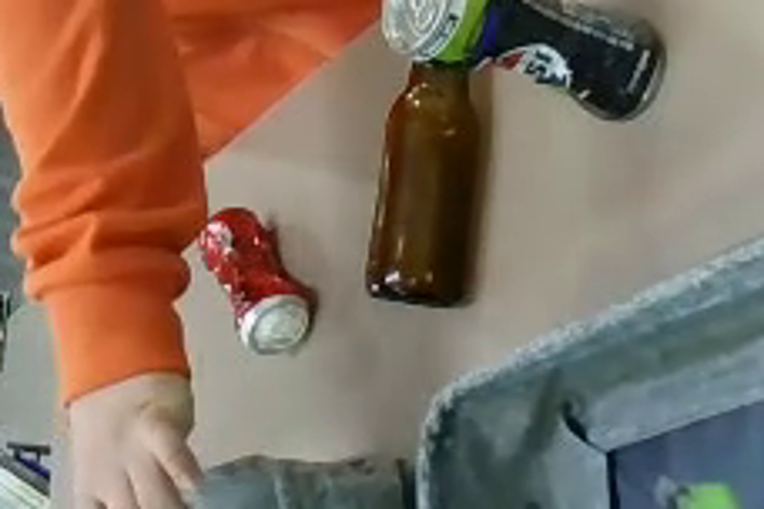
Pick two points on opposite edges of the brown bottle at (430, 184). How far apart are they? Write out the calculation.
True size ≈ 5.7 cm
Endpoints: (379, 177), (478, 191)
Apparent size = √((478 - 379)² + (191 - 177)²) = 100 px
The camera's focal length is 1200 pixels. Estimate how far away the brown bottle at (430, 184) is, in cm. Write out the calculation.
Distance = focal length · true size / apparent size = 1200 · 5.7 / 100 = 68.4 cm
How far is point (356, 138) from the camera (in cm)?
82.1
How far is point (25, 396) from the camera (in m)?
4.629
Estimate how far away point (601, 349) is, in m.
0.481
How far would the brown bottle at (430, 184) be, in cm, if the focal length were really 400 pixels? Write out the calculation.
Distance = focal length · true size / apparent size = 400 · 5.7 / 100 = 22.8 cm
